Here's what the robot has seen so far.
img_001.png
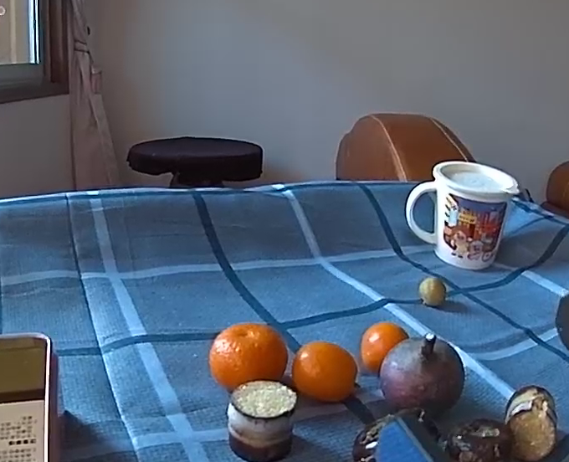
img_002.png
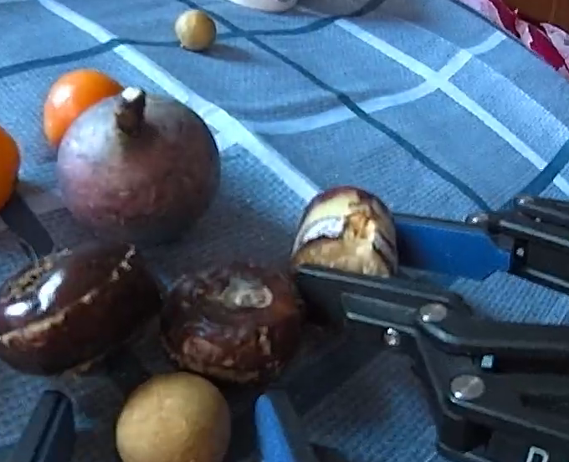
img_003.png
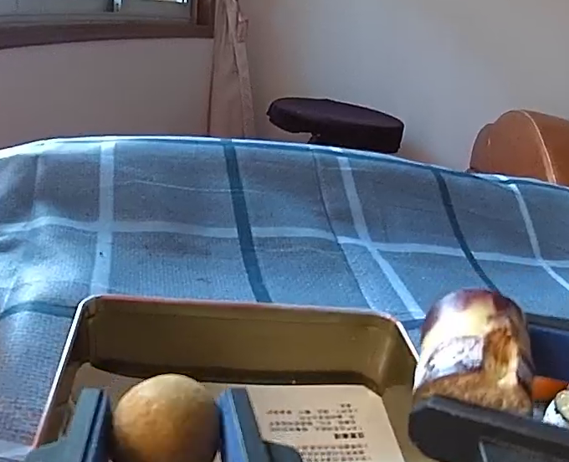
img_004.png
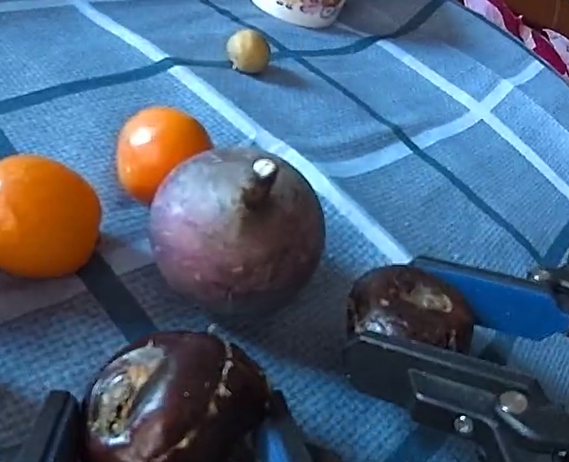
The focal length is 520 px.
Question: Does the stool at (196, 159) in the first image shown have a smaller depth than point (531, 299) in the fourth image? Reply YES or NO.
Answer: NO.

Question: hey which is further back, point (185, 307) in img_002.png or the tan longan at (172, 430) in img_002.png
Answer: Point (185, 307) in img_002.png.

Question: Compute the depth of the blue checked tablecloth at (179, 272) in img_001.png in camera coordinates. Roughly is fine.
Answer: 0.4m.

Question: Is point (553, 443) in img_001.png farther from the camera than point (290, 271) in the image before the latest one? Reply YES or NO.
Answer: NO.

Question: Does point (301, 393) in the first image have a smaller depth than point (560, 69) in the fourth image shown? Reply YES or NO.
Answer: YES.

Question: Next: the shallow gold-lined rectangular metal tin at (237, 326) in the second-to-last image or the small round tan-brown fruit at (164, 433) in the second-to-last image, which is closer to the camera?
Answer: The small round tan-brown fruit.

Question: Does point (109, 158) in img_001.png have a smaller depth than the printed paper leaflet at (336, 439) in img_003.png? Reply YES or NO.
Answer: NO.

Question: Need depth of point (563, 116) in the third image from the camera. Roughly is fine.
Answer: 2.3m.

